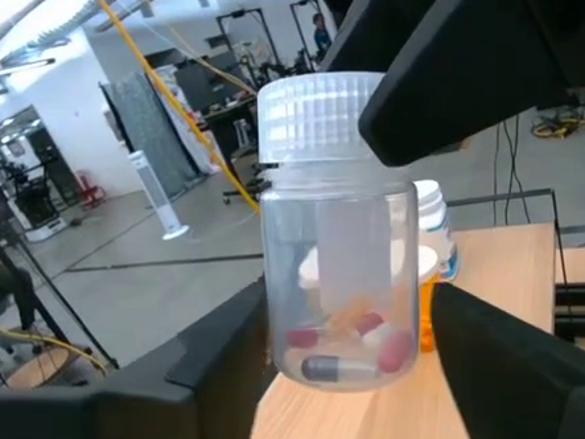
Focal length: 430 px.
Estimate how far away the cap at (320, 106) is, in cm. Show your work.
True size ~ 1.6 cm
Edges: (319, 72), (322, 160)
Size in pixels = sqrt((322 - 319)**2 + (160 - 72)**2) = 88 px
Distance from the camera = focal length * true size / size in pixels = 430 * 1.6 / 88 = 7.8 cm
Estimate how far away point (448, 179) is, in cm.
315.3
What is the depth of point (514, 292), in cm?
33.3
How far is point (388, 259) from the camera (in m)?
0.084
